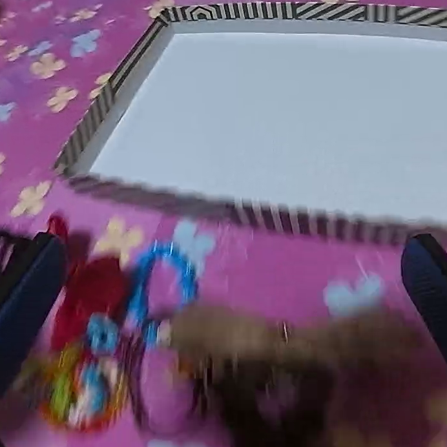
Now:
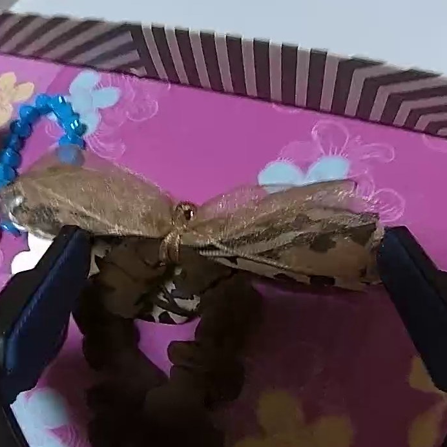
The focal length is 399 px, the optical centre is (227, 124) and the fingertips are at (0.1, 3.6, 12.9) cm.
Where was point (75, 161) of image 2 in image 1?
[194, 297]
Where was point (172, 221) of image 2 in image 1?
[277, 340]
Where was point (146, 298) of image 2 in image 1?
[261, 384]
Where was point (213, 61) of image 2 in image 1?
[287, 223]
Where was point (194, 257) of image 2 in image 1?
[291, 359]
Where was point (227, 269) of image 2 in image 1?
[311, 361]
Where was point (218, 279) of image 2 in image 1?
[305, 369]
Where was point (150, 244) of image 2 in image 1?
[264, 355]
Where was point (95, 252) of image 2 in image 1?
[227, 361]
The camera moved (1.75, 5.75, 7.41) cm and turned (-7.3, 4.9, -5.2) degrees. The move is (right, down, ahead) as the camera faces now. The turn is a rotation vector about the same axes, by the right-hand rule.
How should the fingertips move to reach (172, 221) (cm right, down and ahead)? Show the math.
Match in image 1: (277, 340)
Lens distortion: too large to triangulate
Depth ≈ 11.7 cm
Right of the camera = (x − centre x) × depth ÷ focal length = (172 − 227) × 11.7 ÷ 399 = -1.6 cm
Down from the camera = (y − centre y) × depth ÷ focal length = (221 − 124) × 11.7 ÷ 399 = 2.8 cm
From the fingertips = (right, down, depth) − fingertips = (-1.6, 2.8, 11.7) − (0.1, 3.6, 12.9) = (-1.7, -0.8, -1.2) cm
Between the fingers? maybe
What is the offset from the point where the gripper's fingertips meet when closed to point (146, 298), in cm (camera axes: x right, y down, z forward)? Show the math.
Match in image 1: (261, 384)
Lens distortion: too large to triangulate
Depth ≈ 11.8 cm
Right of the camera ≈ -2.6 cm
Down from the camera ≈ 5.6 cm
From the fingertips = (right, down, depth) − fingertips = (-2.6, 5.6, 11.8) − (0.1, 3.6, 12.9) = (-2.7, 2.0, -1.1) cm
Between the fingers? maybe
